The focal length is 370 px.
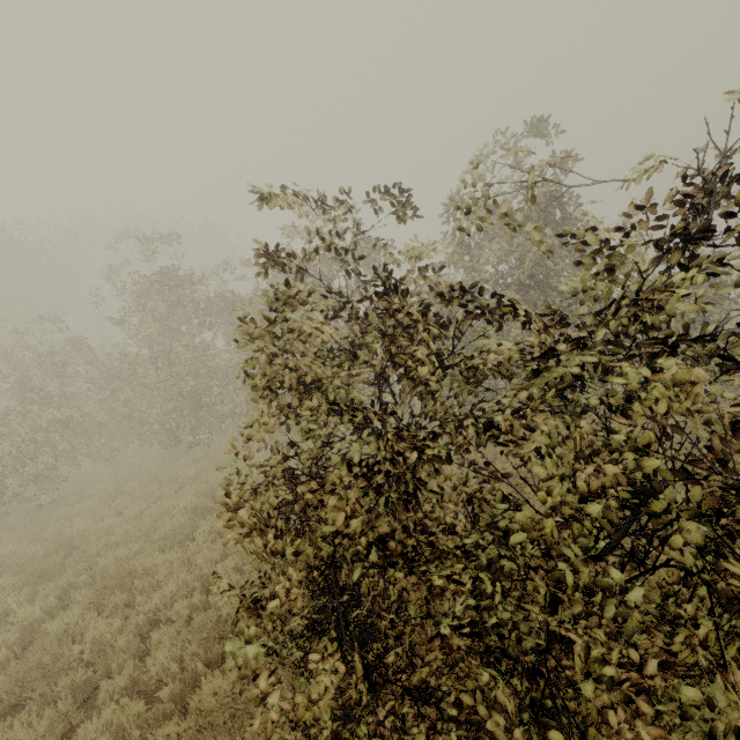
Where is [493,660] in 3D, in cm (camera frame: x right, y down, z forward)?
(72, 169, 215)

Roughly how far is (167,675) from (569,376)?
5.67m

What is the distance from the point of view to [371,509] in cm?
205

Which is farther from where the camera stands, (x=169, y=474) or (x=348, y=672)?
(x=169, y=474)

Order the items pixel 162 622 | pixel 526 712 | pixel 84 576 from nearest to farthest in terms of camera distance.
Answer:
1. pixel 526 712
2. pixel 162 622
3. pixel 84 576

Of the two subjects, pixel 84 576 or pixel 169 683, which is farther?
pixel 84 576

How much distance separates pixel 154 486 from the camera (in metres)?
10.6

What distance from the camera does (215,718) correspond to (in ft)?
11.7

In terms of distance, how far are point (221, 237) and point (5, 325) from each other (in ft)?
77.4

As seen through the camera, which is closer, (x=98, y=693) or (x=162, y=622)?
(x=98, y=693)

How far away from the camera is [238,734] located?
361cm

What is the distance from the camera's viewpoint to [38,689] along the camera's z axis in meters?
4.45

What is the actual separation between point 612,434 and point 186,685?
18.1ft

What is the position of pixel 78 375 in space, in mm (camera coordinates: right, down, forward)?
(-9611, 171, 12180)

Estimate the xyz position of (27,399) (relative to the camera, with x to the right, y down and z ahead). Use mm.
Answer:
(-9403, 809, 10148)

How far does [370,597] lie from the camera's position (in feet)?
5.63

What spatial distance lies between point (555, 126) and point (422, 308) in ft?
25.8

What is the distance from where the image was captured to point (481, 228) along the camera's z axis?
2250 millimetres

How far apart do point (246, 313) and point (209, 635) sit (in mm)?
4558

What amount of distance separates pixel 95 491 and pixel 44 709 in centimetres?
676

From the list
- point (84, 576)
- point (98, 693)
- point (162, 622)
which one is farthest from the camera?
point (84, 576)

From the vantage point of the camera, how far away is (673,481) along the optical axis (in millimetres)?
1272

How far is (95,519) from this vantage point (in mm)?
9445
